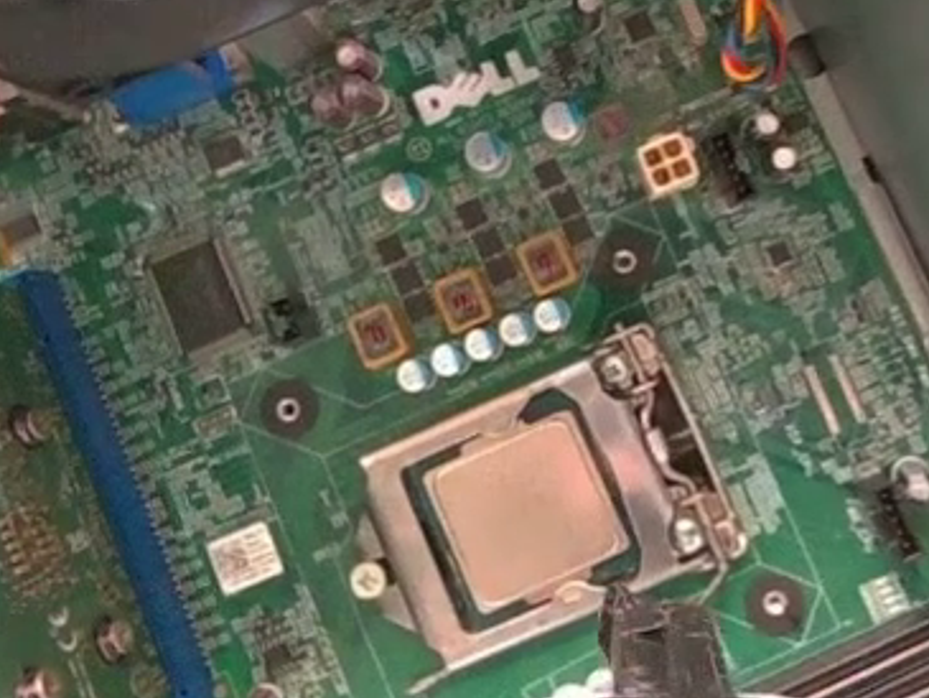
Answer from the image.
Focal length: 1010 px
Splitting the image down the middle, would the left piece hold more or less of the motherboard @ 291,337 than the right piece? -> more
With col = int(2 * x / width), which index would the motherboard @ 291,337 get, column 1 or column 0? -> column 0
